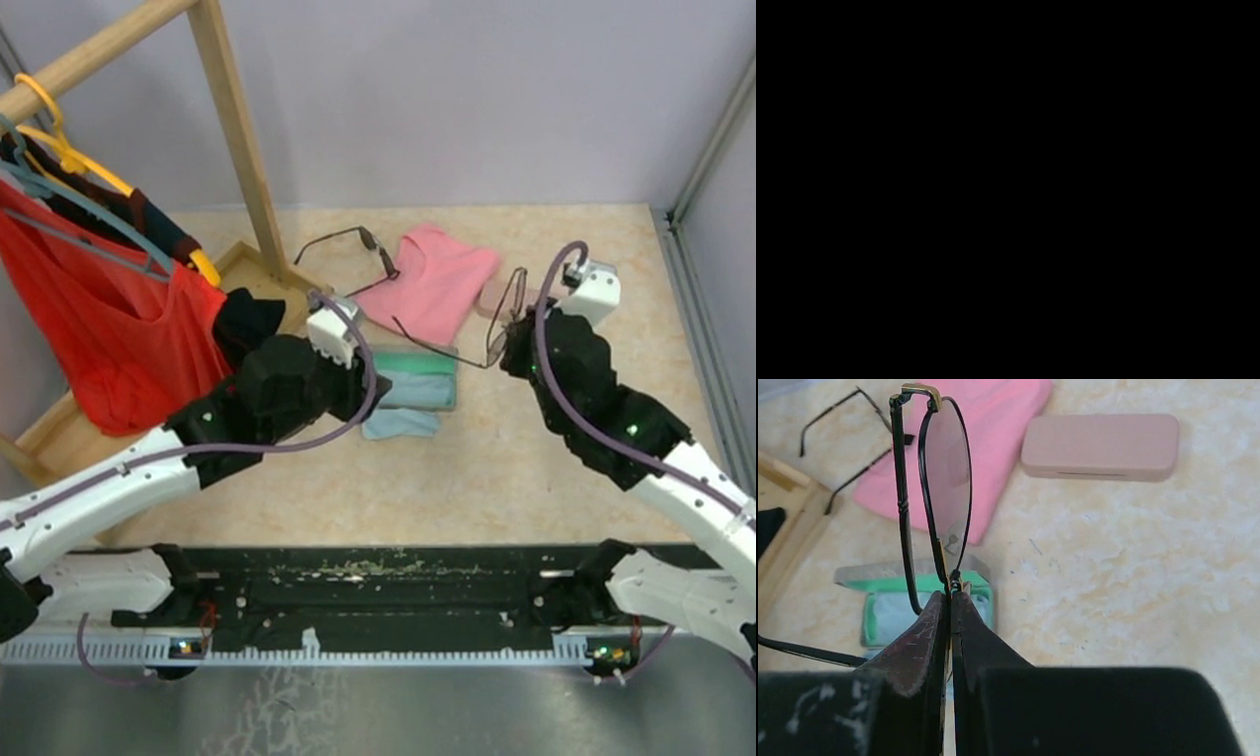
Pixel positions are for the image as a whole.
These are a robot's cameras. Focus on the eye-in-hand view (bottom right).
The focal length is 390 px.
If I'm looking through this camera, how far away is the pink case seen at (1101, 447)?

~422 mm.

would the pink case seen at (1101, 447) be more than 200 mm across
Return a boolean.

False

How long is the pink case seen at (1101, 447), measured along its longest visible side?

~164 mm.

